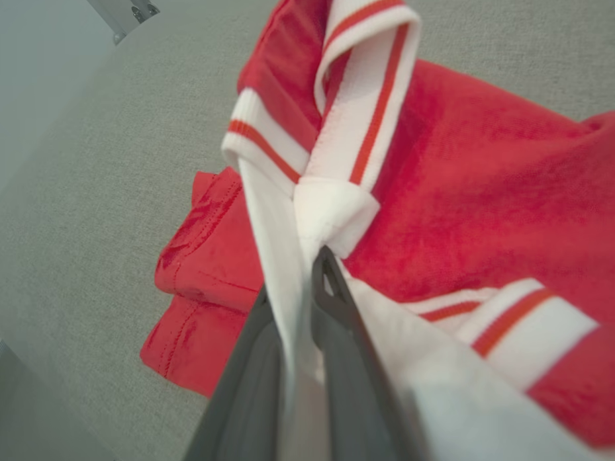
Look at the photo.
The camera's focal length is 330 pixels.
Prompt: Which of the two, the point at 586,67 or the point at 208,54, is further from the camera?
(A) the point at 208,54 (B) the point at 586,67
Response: A

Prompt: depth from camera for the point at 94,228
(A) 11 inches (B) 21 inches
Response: A

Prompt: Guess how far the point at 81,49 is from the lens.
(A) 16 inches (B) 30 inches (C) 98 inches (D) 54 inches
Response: B

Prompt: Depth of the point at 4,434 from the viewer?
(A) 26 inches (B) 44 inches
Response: A

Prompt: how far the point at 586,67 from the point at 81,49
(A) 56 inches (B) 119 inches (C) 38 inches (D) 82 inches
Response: C

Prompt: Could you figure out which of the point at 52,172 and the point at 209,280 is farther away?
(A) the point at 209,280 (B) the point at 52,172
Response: B

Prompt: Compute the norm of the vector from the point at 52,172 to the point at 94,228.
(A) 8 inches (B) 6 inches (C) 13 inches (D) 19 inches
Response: B

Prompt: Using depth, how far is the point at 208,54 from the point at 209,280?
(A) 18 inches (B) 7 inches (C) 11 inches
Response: C

